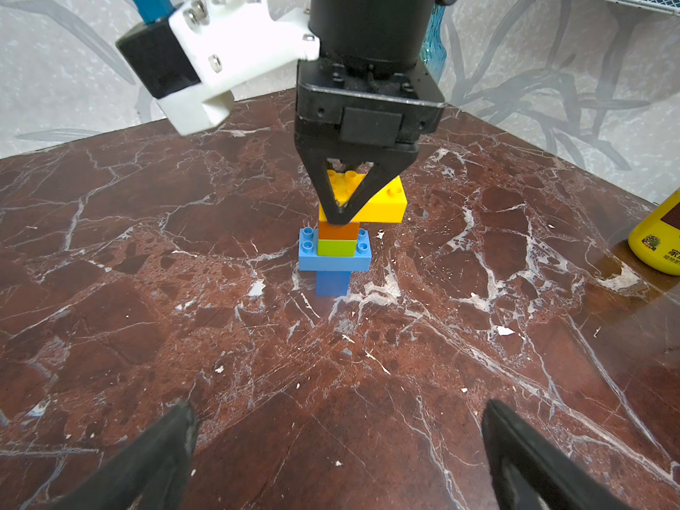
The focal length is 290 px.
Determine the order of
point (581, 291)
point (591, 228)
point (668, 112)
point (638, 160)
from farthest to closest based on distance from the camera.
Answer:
1. point (638, 160)
2. point (668, 112)
3. point (591, 228)
4. point (581, 291)

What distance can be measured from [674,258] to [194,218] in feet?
1.86

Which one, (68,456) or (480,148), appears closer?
(68,456)

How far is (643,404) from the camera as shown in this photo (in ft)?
0.82

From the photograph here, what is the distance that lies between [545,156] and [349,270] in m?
0.48

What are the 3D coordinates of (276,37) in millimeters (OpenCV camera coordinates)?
(-29, -92, 129)

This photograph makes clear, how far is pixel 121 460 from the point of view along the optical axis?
6.9cm

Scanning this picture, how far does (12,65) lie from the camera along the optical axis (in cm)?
36.3

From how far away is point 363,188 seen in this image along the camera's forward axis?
182 millimetres

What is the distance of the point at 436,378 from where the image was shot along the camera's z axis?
0.813ft

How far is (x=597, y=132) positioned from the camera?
53.5cm

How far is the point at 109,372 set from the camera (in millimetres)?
224

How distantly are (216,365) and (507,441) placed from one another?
0.22 m

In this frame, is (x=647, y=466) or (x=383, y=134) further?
(x=647, y=466)

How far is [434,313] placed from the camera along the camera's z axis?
289mm

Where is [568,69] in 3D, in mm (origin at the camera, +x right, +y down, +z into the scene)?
(423, -323, 529)

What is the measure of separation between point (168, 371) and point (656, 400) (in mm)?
420
